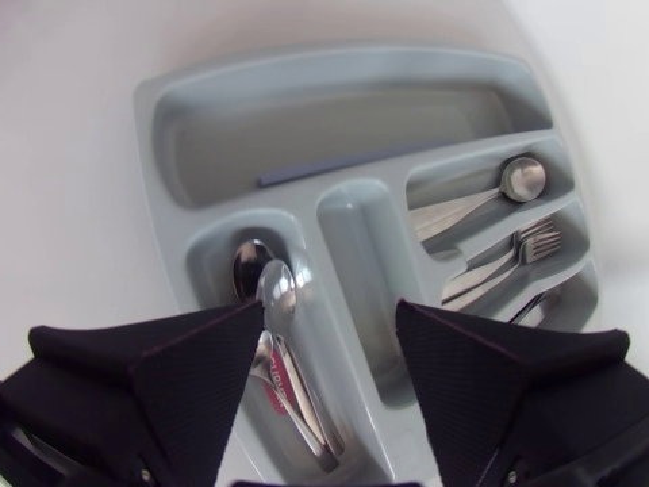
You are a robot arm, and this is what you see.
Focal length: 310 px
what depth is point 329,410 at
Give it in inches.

6.5 inches

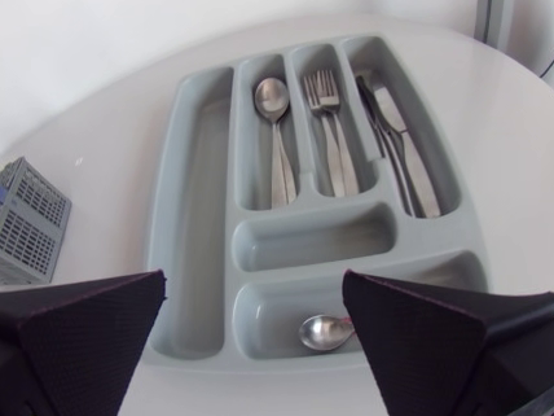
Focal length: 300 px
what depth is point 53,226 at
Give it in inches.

13.2 inches

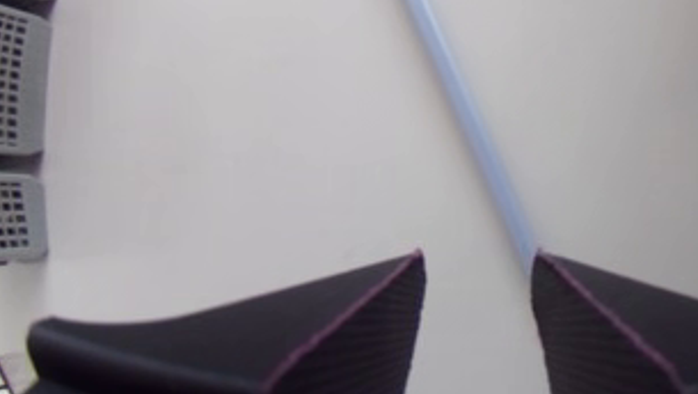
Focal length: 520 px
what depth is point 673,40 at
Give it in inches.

5.0 inches

